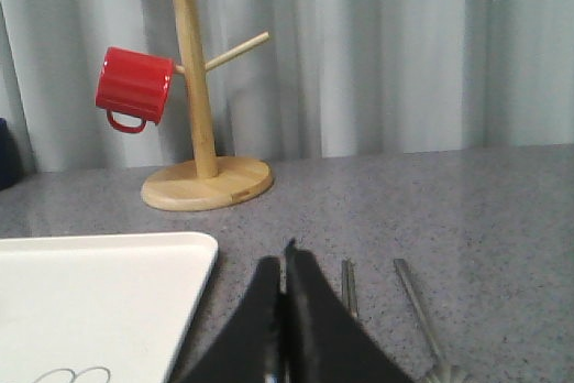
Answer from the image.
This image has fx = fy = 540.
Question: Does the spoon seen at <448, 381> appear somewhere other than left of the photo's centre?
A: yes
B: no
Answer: A

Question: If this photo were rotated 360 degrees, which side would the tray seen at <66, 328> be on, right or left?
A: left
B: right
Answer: A

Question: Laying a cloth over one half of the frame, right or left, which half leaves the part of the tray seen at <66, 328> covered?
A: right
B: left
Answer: B

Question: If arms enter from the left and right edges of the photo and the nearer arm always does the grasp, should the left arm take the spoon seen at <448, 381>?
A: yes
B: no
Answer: B

